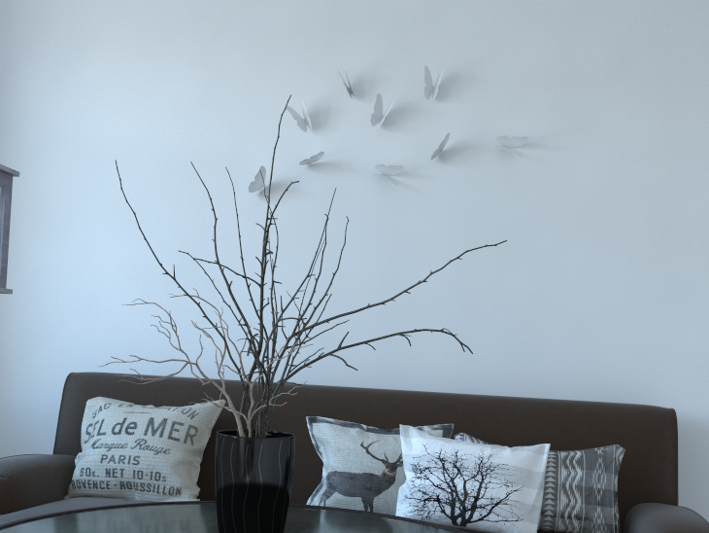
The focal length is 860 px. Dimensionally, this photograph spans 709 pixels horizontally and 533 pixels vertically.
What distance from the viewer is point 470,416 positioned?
285cm

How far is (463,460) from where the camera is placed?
99.9 inches

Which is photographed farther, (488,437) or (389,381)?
(389,381)

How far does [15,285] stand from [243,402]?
188 centimetres

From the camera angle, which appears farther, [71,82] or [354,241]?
[71,82]

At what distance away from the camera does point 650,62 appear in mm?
3118

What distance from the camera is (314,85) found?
10.9 ft

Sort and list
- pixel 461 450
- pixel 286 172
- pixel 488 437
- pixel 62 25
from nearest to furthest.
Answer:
pixel 461 450 → pixel 488 437 → pixel 286 172 → pixel 62 25

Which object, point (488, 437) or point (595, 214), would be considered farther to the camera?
point (595, 214)

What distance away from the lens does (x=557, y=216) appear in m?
3.12

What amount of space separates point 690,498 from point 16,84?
9.91 ft

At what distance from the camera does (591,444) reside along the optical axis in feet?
9.06

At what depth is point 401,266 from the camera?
3.19 metres

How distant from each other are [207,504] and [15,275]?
60.1 inches

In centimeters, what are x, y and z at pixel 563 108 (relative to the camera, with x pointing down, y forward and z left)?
(-56, 315, -75)

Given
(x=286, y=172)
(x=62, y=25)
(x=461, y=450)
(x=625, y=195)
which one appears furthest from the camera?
(x=62, y=25)

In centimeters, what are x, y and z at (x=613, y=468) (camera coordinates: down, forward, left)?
(62, 263, -79)

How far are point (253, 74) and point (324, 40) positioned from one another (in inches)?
11.8

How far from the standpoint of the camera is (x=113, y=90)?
11.3ft

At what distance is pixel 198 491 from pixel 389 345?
2.89 feet

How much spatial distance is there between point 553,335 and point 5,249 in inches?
73.0

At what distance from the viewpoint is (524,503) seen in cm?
248

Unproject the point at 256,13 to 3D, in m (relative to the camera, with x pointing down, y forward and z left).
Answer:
(-0.98, 3.38, 0.38)
